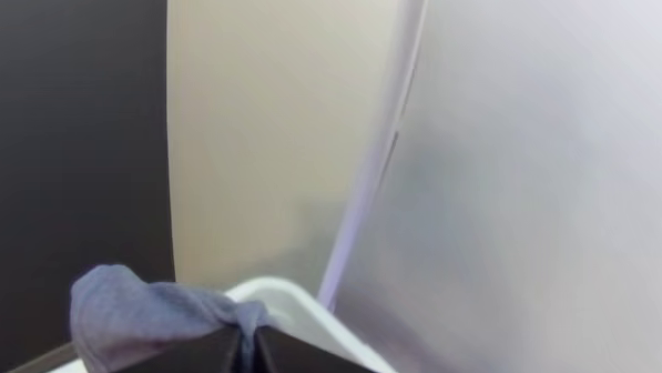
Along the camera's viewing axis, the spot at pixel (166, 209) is 1.004 m out.
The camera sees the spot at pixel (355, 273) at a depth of 0.637 m.
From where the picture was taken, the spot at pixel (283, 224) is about 0.699 m away.
